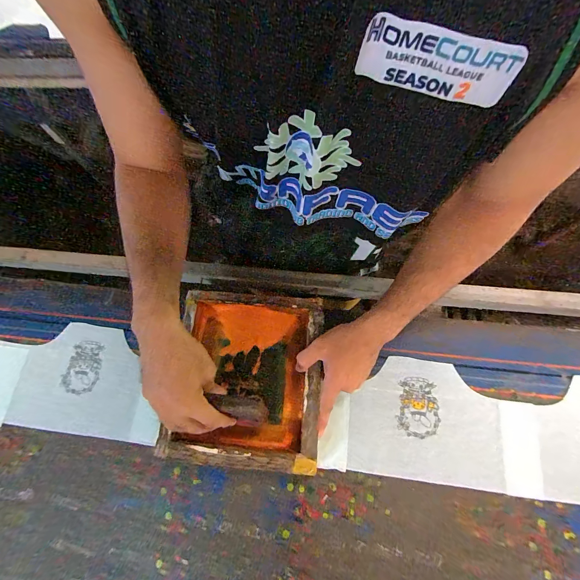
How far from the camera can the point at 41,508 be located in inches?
16.59

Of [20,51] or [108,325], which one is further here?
[20,51]

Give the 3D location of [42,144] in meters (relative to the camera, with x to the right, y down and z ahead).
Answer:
(-0.741, -0.435, 0.879)

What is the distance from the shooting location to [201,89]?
25.8cm

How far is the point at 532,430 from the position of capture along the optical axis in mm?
434

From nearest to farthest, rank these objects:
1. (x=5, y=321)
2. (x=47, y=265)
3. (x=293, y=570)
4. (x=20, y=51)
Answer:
(x=293, y=570), (x=5, y=321), (x=47, y=265), (x=20, y=51)

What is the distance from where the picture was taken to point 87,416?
1.515ft

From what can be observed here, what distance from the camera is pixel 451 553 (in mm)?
398

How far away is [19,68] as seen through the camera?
73.7 centimetres

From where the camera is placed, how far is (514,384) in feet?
1.482

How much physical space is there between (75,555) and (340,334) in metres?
0.480

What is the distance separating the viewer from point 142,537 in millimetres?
413

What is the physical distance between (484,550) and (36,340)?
29.49 inches

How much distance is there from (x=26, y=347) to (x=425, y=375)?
25.82 inches

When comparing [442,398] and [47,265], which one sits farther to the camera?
[47,265]

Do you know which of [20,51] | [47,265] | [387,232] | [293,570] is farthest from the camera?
[20,51]

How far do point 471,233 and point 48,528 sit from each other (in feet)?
2.293

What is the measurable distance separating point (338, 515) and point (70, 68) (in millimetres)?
1278

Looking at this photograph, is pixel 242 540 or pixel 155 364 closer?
pixel 155 364

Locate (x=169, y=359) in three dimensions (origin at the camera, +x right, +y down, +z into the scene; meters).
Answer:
(-0.143, 0.082, 0.349)

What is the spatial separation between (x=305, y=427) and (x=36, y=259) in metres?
0.629

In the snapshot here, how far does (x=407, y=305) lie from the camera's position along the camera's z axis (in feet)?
1.333

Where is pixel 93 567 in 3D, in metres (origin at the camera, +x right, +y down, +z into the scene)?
(-0.270, 0.381, 0.404)
